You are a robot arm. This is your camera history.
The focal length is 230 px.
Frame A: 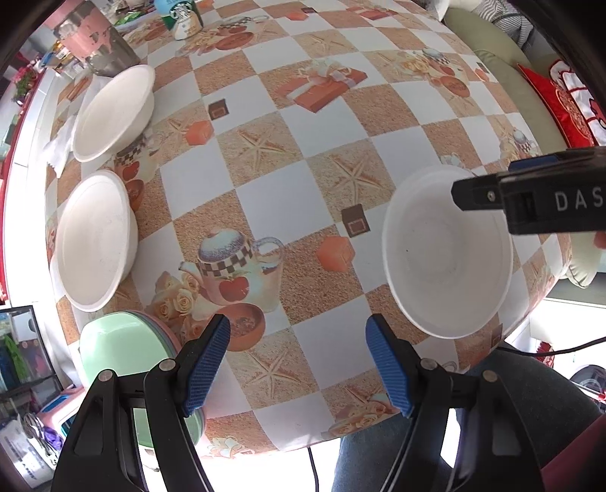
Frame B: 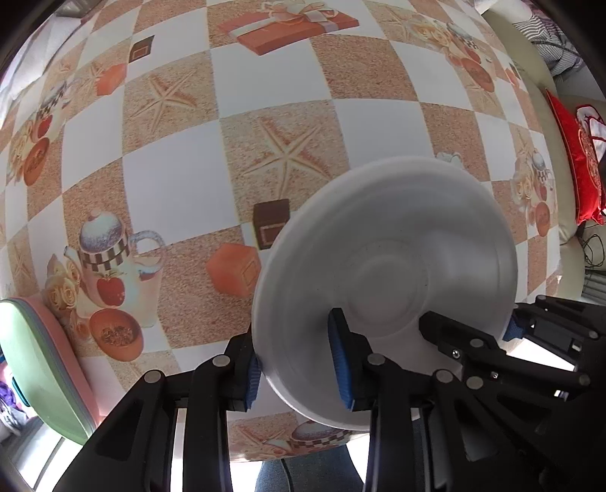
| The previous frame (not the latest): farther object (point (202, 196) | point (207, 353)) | point (202, 196) |
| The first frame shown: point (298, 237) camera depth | 8.0 inches |
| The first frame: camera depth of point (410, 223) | 7.9 inches |
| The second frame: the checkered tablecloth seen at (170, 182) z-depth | 4.2 inches |
